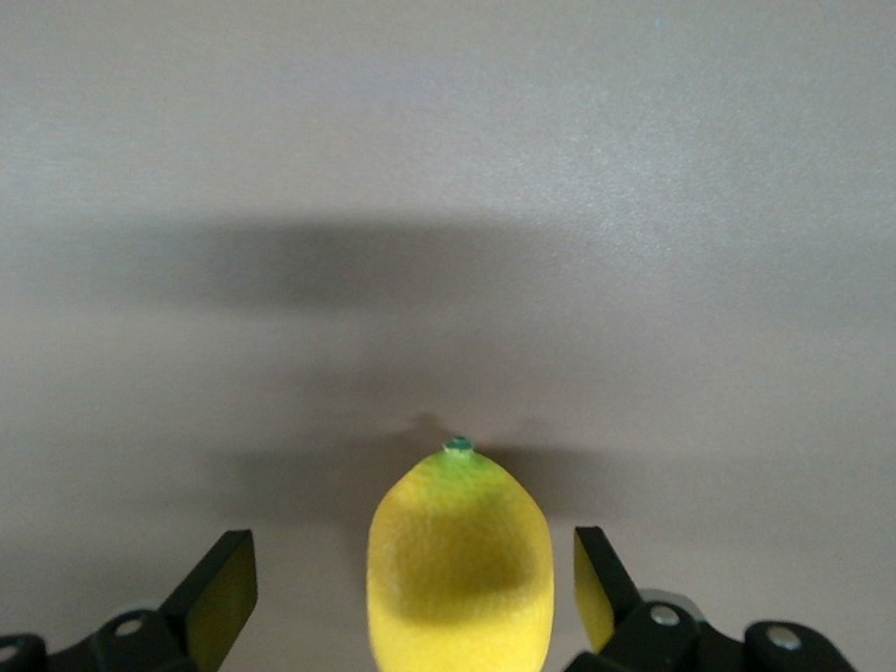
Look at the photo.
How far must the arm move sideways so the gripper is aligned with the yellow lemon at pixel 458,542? Approximately 1.2 cm to the right.
